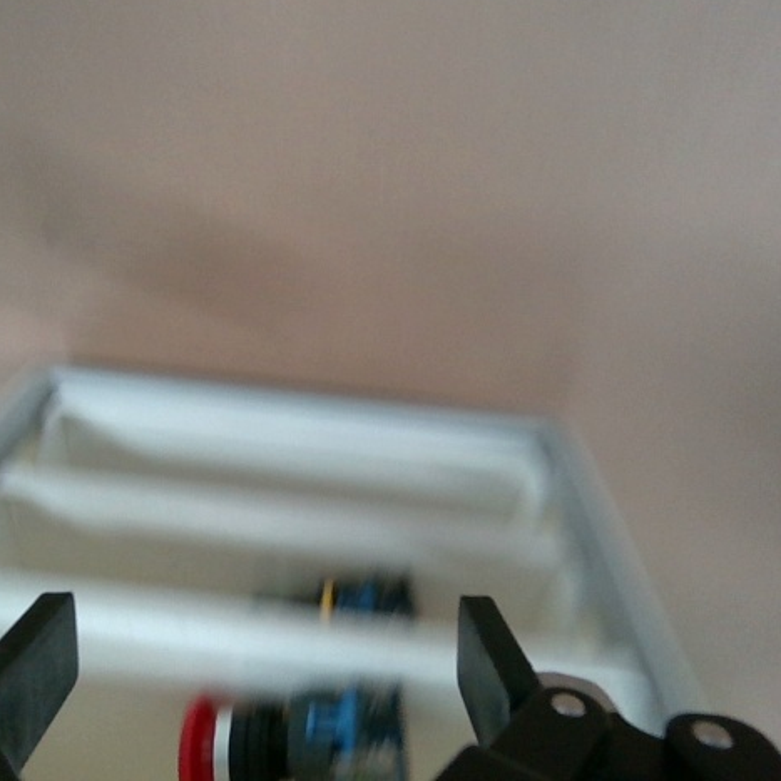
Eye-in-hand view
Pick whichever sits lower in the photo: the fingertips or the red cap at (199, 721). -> the red cap at (199, 721)
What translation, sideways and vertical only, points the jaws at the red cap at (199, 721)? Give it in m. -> 0.028 m to the left, then 0.061 m down
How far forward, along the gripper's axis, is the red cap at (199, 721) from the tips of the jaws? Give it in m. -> roughly 0.057 m
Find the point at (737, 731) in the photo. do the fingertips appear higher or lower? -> higher
